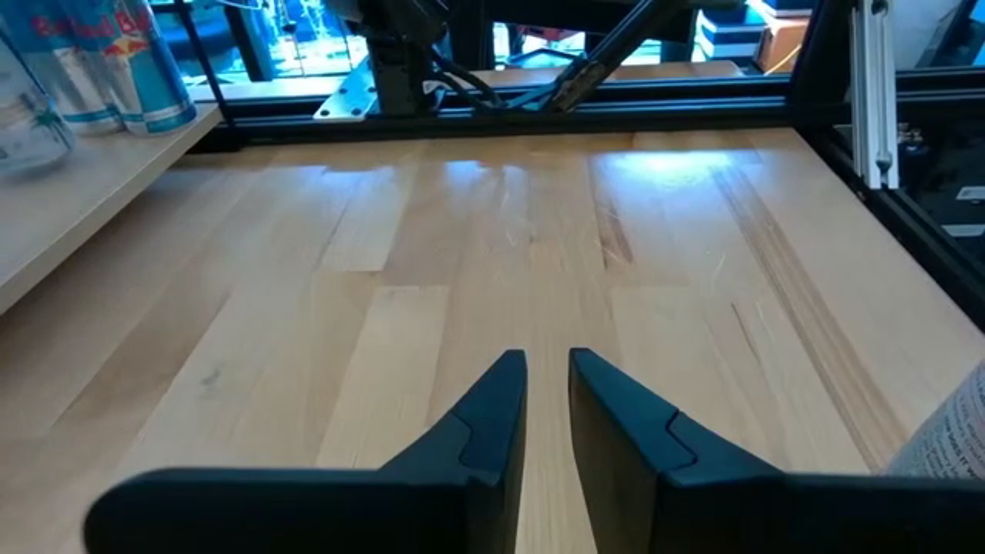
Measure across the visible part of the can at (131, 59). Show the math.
Actual span ≈ 5.6 cm
Edges: (97, 76), (165, 43)
Span in pixels = √((165 − 97)² + (76 − 43)²) = 76 px
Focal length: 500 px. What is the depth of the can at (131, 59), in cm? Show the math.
Distance = focal length × actual span ÷ span in pixels = 500 × 5.6 ÷ 76 = 36.8 cm
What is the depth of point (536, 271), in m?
0.308
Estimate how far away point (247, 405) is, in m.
0.245
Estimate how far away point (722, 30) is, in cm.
262.9
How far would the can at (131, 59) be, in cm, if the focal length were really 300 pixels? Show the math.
Distance = focal length × actual span ÷ span in pixels = 300 × 5.6 ÷ 76 = 22.1 cm
